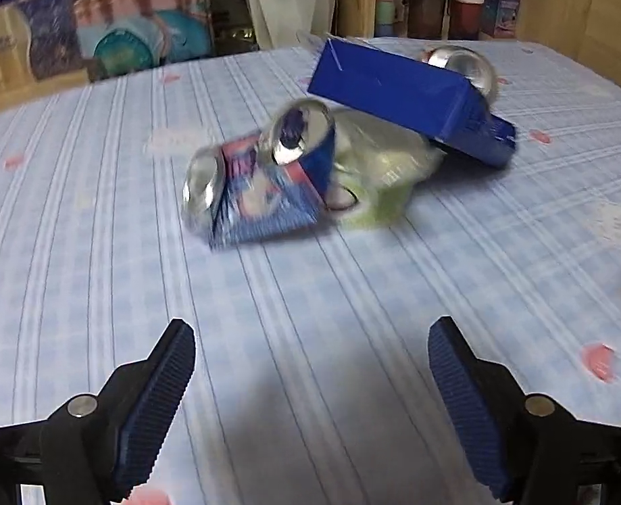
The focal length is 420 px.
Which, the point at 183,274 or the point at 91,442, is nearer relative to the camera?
the point at 91,442

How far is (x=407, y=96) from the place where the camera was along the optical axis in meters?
0.23

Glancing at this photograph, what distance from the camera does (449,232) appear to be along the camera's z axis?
28.0cm

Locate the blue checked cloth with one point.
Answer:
(42, 238)

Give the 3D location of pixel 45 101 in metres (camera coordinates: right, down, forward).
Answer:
(-0.370, -0.201, 0.464)

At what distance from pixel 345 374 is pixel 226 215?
125mm

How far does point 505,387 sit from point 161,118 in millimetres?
413

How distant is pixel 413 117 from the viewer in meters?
0.23

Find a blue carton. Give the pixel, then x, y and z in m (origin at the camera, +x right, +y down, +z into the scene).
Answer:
[407,103], at (0.058, -0.088, 0.233)

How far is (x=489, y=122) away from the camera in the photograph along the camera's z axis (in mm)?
232

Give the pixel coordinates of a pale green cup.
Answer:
(380, 178)

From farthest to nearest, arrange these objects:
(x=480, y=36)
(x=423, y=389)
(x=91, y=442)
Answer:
(x=480, y=36)
(x=423, y=389)
(x=91, y=442)

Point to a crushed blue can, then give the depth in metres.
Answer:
[265, 191], 0.255 metres

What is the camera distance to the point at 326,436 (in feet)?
0.60

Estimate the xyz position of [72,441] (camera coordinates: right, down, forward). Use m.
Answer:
(-0.044, 0.037, 0.064)

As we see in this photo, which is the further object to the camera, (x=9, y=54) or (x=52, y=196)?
(x=9, y=54)

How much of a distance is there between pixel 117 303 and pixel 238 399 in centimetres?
9.9

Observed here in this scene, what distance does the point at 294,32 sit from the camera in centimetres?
57.6

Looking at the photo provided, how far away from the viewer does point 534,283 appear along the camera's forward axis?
245mm

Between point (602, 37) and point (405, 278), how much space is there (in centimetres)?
81.4

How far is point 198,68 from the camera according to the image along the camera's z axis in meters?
0.51
